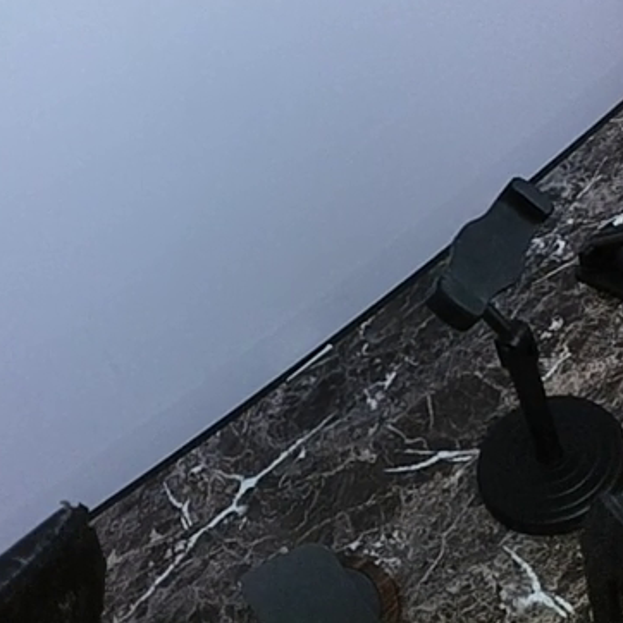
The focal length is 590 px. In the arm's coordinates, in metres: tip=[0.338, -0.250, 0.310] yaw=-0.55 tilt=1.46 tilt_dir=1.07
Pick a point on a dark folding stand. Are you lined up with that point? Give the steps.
Dark folding stand: pixel (558, 451)
Going straight down, the gripper lands: below the image
Offset right in the image ~ 0.048 m
Offset up in the image ~ 0.184 m
Image right, in the arm's axes = (cos(yaw), sin(yaw)) = (cos(-0.55), sin(-0.55)) = (0.853, -0.523)
Image up, in the arm's axes = (-sin(yaw), cos(yaw)) = (0.523, 0.853)
Move = offset right * image right + offset up * image up = 0.048 * (0.853, -0.523) + 0.184 * (0.523, 0.853) = (0.137, 0.132) m
Target = tip + move = (0.338, -0.250) + (0.137, 0.132) = (0.475, -0.118) m
Length of the move = sqrt(0.137**2 + 0.132**2) = 0.190 m
Lined up (within 0.02 m)? 0.190 >= 0.02, so no
